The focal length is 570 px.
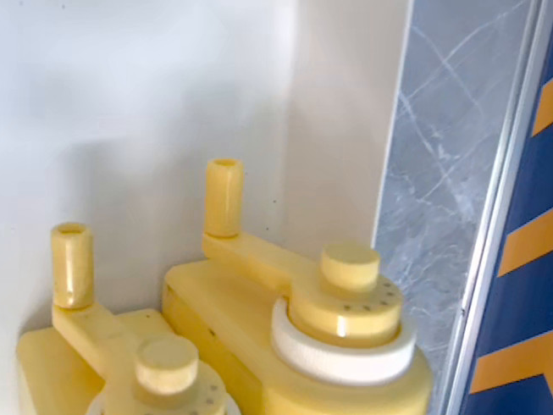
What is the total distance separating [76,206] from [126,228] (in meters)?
0.02

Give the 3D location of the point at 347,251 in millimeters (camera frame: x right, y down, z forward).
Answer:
(16, 10, 142)

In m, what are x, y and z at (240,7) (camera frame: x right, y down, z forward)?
(-0.012, -0.055, 0.175)

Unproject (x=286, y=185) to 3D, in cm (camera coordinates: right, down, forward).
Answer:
(0.2, -0.7, 20.2)

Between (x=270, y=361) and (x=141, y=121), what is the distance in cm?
7.5

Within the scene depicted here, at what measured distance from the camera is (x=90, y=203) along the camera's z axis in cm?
16.4

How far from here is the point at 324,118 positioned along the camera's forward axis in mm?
186

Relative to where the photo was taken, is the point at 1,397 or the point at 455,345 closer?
the point at 1,397

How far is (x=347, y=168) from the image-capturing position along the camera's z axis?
0.18m

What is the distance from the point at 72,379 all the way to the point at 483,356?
0.32 metres

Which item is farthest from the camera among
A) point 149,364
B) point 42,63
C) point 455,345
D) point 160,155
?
point 455,345

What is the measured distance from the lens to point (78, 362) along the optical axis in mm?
150

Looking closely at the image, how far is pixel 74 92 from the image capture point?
15.4 cm

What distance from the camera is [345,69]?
0.18m

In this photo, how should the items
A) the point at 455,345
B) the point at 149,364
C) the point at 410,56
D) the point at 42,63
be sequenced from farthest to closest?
the point at 455,345 > the point at 410,56 > the point at 42,63 > the point at 149,364

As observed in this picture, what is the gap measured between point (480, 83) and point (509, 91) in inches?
0.75

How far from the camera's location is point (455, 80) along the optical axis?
0.24m

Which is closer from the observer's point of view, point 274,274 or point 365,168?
point 274,274

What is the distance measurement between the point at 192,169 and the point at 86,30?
0.163ft

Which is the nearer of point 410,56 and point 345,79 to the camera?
point 345,79

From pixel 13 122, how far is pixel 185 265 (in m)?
0.07

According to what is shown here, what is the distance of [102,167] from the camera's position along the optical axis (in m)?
0.16

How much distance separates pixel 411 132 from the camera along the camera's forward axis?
0.23 m
